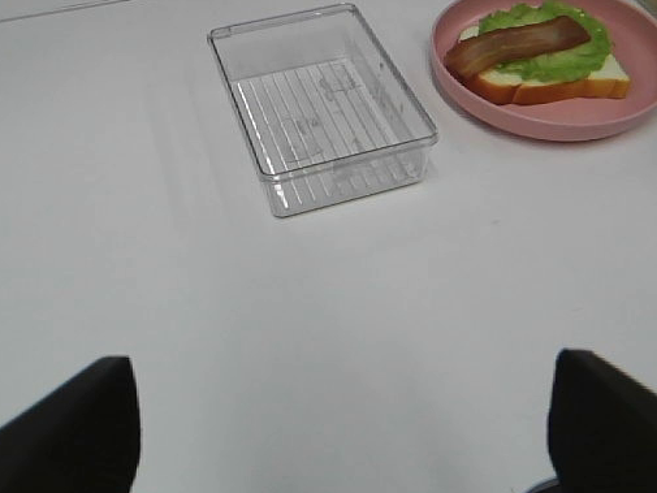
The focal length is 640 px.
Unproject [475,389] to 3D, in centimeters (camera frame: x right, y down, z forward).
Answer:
(8.8, 8.5, 38.6)

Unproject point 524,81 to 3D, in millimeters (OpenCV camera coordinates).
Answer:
(164, -138, 532)

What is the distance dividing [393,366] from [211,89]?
31.1 cm

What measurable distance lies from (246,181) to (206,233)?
0.06 m

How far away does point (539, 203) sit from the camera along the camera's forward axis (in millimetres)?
480

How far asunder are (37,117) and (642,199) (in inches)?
19.33

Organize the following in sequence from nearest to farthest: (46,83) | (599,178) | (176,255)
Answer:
1. (176,255)
2. (599,178)
3. (46,83)

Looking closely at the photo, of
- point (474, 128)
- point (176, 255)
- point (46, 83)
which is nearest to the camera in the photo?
point (176, 255)

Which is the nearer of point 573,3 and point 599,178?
point 599,178

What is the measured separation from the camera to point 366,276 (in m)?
0.44

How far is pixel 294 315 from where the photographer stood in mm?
421

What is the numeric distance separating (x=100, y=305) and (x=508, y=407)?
0.871ft

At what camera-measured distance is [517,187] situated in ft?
1.61

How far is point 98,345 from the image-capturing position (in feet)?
1.34

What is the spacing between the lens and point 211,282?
43.8 centimetres

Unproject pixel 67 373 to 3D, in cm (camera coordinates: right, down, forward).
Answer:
(-15.8, 7.7, 39.8)

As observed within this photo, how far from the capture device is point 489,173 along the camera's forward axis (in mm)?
500

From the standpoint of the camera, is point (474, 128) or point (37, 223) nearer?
point (37, 223)

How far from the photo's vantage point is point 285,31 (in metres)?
0.56

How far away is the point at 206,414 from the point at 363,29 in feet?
1.11

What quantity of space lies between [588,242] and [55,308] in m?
0.37

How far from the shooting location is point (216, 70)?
58.6 cm

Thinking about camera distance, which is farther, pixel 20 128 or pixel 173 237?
pixel 20 128
